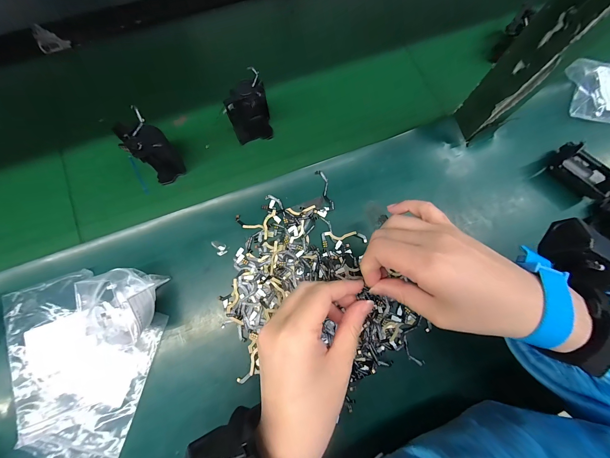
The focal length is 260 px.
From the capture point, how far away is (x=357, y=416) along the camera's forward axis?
0.902ft

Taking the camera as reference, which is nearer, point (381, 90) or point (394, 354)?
point (394, 354)

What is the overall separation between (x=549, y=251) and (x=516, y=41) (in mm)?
197

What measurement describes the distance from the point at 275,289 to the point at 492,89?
1.050ft

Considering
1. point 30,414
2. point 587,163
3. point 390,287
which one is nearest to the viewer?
point 390,287

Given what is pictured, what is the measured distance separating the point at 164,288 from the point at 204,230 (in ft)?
0.256

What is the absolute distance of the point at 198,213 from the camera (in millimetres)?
310

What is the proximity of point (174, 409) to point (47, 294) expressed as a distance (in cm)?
18.7

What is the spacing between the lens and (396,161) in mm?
340

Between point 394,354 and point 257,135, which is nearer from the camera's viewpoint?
point 394,354

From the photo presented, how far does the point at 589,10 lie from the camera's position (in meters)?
0.191

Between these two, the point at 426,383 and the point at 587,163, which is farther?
the point at 587,163

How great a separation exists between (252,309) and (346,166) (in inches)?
8.10

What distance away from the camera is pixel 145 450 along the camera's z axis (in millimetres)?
262

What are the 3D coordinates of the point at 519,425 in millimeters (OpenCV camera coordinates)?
(158, 145, 192)

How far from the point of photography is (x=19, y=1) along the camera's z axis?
1.693 ft

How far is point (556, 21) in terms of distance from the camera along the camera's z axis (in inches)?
8.34

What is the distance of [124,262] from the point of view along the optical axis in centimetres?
29.3

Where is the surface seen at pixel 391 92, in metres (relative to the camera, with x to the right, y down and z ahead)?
(0.124, -0.196, 0.374)

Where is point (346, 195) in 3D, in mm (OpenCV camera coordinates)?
(52, -42, 325)

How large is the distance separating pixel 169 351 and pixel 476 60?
54.4 centimetres

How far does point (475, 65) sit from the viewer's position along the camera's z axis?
36.5cm

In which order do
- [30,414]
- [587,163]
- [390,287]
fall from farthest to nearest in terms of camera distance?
[587,163] → [30,414] → [390,287]
